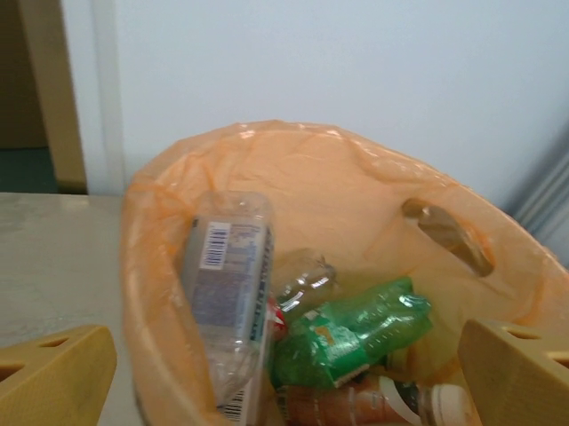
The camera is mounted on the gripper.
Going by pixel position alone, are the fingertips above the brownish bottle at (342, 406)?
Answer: Yes
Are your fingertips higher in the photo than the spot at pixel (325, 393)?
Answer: Yes
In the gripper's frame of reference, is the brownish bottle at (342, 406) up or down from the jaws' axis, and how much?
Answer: 18.4 centimeters down
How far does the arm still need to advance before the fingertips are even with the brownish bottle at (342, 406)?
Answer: Roughly 10.5 centimeters
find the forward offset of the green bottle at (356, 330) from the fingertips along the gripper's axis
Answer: Roughly 13.6 centimeters
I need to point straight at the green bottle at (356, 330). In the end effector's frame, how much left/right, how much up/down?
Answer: 5.8 centimeters to the right, then 13.4 centimeters down
